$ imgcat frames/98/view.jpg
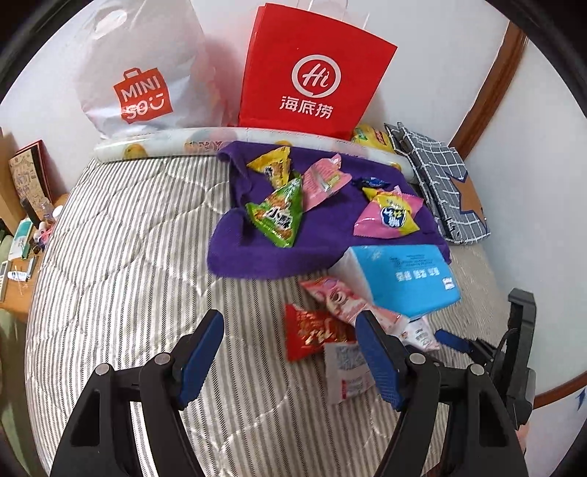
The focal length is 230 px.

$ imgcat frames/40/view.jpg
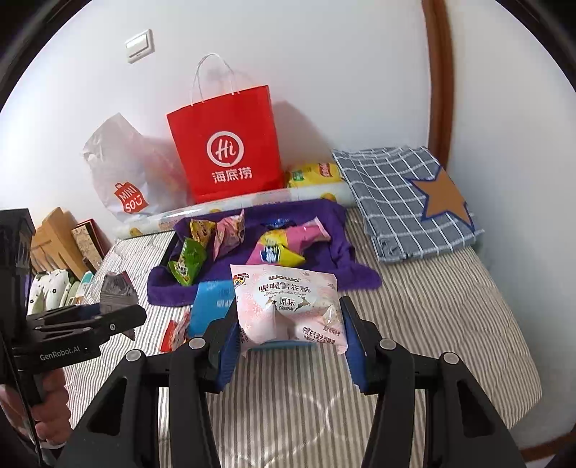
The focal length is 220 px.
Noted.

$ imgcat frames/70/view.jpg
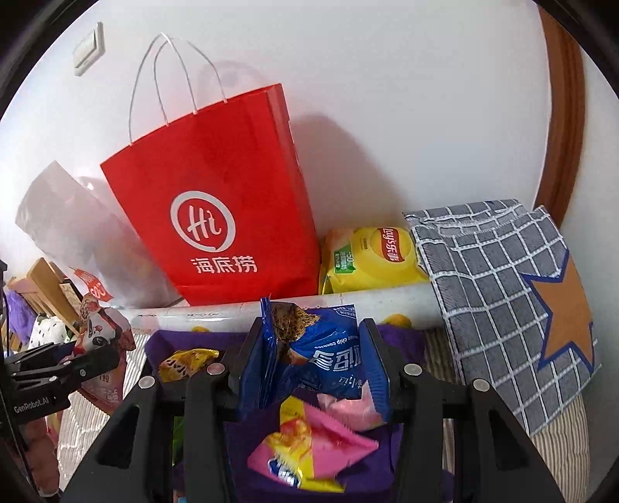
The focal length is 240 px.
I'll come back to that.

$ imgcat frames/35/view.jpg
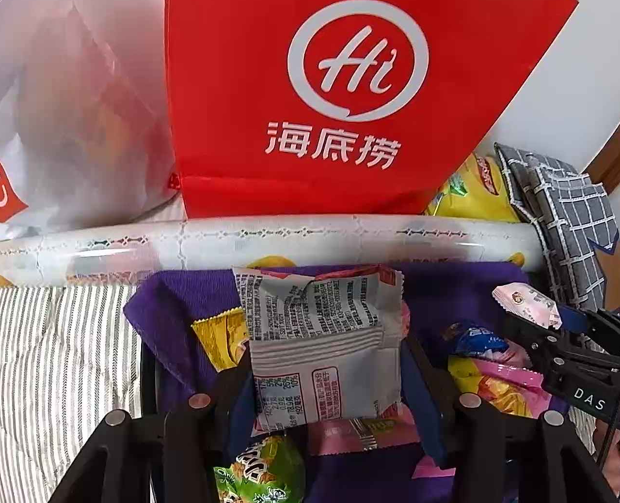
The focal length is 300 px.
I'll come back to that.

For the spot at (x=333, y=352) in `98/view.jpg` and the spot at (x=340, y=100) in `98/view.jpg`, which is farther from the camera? the spot at (x=340, y=100) in `98/view.jpg`
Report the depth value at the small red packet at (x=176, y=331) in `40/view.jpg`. around 22.6 cm
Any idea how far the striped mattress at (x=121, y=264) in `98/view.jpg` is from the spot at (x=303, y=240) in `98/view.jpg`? around 22.0 cm
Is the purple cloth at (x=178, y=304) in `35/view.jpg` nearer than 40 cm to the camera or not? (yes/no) yes
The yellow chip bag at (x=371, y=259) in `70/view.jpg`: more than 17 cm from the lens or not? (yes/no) yes
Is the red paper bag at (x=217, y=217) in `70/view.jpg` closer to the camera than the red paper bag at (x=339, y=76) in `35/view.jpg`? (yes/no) no
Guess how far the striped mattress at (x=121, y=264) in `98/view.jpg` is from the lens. around 20.2 cm
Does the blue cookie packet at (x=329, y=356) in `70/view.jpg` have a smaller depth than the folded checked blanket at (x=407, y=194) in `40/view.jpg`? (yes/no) yes
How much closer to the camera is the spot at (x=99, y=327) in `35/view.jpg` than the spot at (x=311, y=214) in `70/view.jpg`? 15.4 cm
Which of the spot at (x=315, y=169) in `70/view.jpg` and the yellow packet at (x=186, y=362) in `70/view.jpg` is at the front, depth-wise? the yellow packet at (x=186, y=362) in `70/view.jpg`
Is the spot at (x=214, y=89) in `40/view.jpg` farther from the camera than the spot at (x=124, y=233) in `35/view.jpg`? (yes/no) yes
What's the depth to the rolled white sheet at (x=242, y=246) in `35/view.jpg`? around 19.1 cm
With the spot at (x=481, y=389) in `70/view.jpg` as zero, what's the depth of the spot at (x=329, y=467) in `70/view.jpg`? around 7.9 cm
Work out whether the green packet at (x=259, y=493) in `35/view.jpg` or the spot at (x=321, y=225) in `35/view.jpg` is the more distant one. the spot at (x=321, y=225) in `35/view.jpg`
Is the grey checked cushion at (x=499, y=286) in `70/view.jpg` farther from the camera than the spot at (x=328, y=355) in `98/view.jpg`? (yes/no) yes
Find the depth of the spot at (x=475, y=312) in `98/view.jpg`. around 30.0 cm
